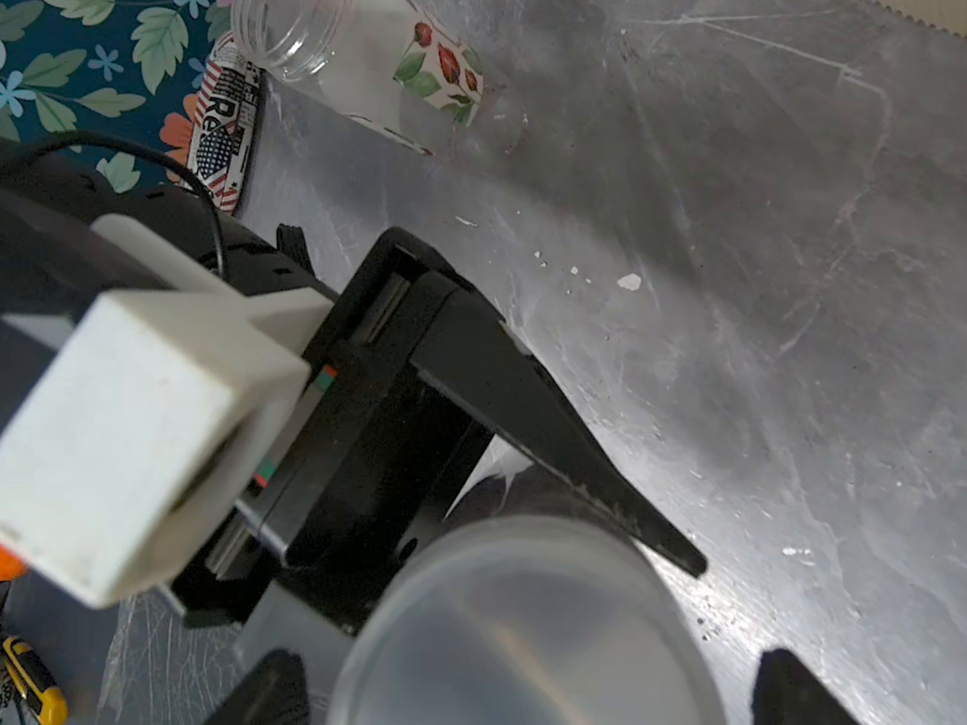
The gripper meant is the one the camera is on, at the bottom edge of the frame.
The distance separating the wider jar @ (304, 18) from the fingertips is 27.2 centimeters.
